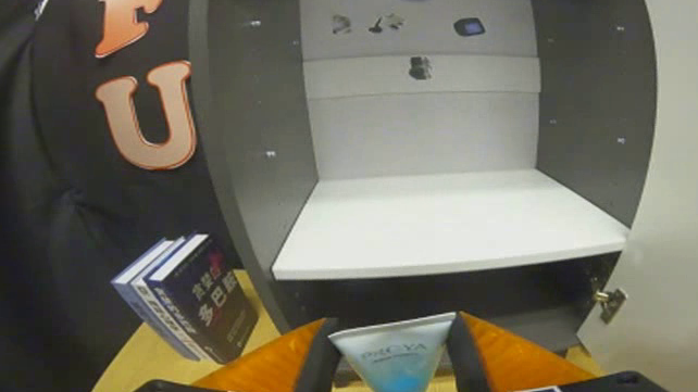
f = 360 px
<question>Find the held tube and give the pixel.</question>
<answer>(x=394, y=362)</answer>
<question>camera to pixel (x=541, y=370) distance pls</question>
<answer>Approximately 3.4 in</answer>
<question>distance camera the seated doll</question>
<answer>No seated doll in view</answer>
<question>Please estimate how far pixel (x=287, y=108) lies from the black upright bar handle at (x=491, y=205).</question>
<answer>Can't see any black upright bar handle</answer>
